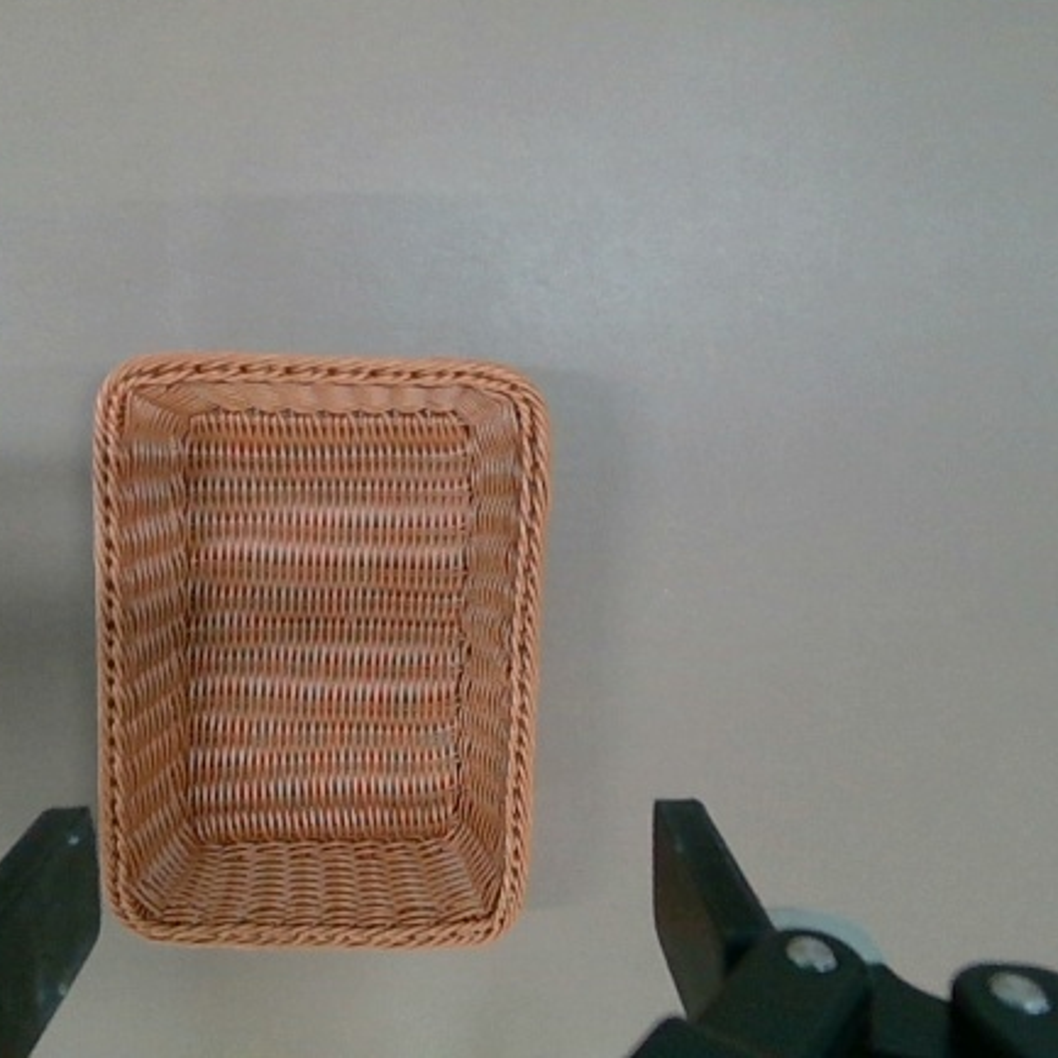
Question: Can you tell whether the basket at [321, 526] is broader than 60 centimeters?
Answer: no

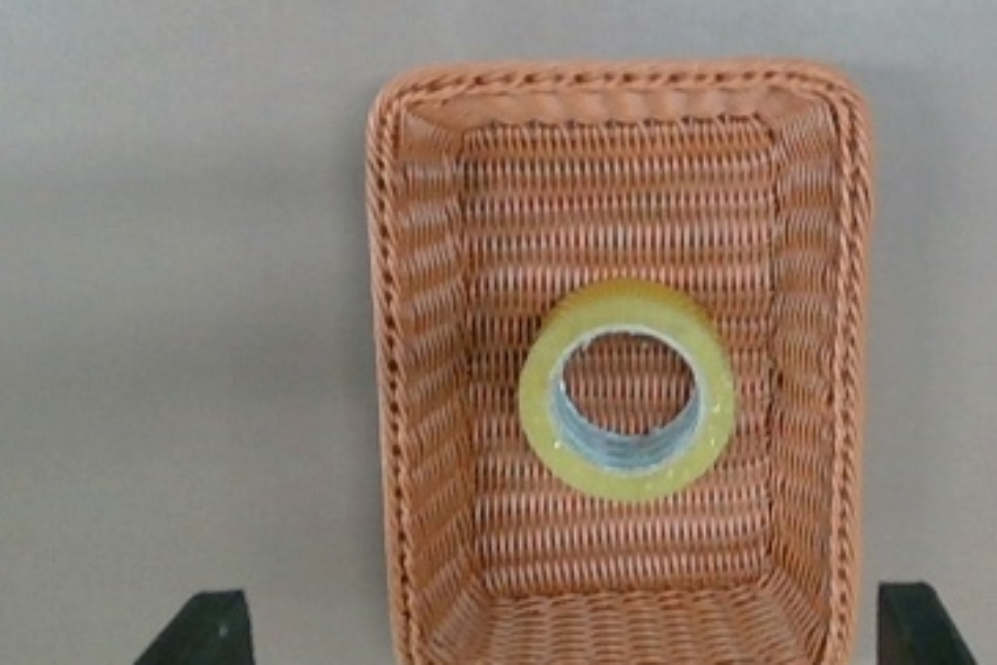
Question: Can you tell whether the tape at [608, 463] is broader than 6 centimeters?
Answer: yes

